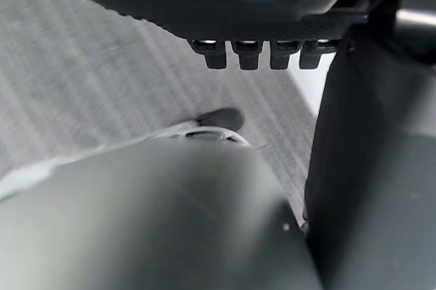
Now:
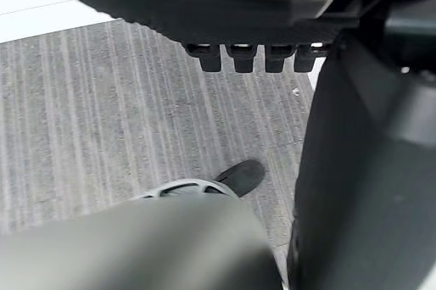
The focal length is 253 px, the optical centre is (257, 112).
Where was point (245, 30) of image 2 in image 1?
on the gripper
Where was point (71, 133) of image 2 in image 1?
[7, 100]
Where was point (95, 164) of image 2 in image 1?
[46, 124]
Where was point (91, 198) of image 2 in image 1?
[55, 159]
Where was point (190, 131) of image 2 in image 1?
[139, 68]
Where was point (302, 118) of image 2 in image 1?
hidden
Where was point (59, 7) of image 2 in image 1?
out of view
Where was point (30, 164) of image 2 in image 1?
out of view
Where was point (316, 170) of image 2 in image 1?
on the gripper
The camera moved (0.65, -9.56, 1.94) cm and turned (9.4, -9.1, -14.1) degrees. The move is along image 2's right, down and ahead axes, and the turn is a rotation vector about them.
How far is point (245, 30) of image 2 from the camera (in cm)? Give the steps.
Match in image 1: it moves with the camera, so can't triangulate
Depth ≈ 6.9 cm
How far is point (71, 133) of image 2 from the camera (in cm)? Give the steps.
Match in image 1: (7, 100)
Lens distortion: small
With the camera's turn undone = (7, 100) rotated by (-9.4, 9.1, 14.1) degrees = (82, 92)
Disparity in y = 92 - 133 = -41 px
Pixels from centre = 92 - 112 = -20 px
Depth = (focal length · move down - pixels from centre · move ahead) / disparity = (253 · (-9.56) - (-20) · 1.94) / (-41) = (-2418.68 - (-38.8)) / (-41) = -2379.88 / (-41) = 58.0 cm
